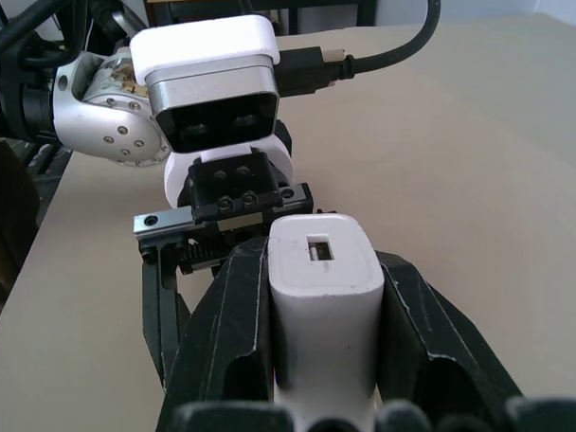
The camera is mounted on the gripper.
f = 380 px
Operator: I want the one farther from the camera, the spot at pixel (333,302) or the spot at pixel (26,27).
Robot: spot at pixel (26,27)
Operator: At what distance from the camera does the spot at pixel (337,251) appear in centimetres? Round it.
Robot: 8
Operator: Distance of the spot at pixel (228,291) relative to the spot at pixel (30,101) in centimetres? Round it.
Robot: 20
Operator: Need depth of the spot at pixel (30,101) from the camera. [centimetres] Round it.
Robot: 20
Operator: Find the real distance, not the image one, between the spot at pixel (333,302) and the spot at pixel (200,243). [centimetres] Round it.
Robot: 10
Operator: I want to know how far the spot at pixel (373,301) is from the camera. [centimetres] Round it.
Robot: 7
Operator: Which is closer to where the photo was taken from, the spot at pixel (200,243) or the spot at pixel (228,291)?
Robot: spot at pixel (228,291)
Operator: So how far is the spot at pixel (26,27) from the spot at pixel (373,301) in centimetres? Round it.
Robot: 16
